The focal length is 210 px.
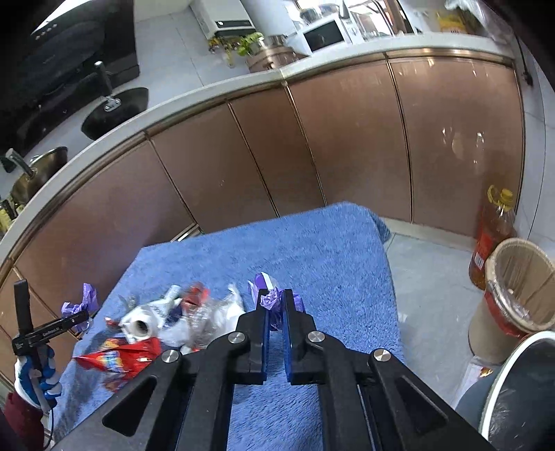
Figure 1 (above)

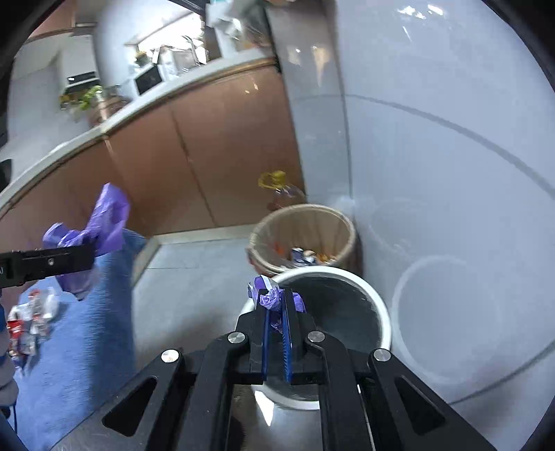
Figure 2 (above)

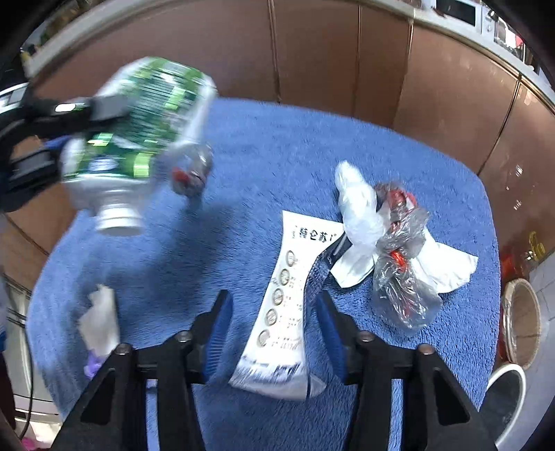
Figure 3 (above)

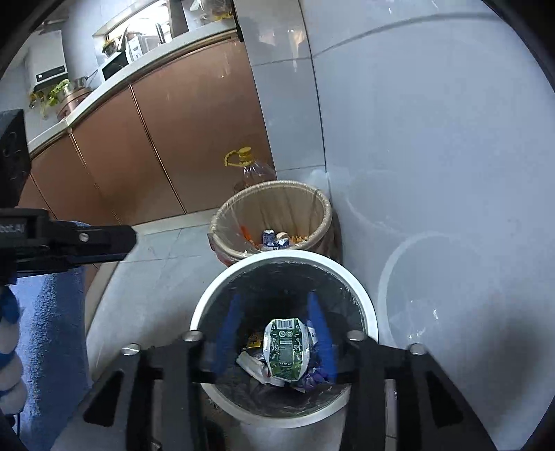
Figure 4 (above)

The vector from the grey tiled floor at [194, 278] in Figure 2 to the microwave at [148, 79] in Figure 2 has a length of 135 centimetres.
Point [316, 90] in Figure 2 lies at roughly 44 centimetres from the camera.
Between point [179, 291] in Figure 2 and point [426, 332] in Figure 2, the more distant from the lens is point [179, 291] in Figure 2.
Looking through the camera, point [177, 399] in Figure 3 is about 4 centimetres away.
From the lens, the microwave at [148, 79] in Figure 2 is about 93 centimetres away.
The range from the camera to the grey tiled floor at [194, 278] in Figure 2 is 91 centimetres.
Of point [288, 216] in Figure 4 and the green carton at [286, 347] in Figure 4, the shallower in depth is the green carton at [286, 347] in Figure 4.
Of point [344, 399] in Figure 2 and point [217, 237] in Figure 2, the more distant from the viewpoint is point [217, 237] in Figure 2.
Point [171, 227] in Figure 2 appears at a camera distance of 106 centimetres.
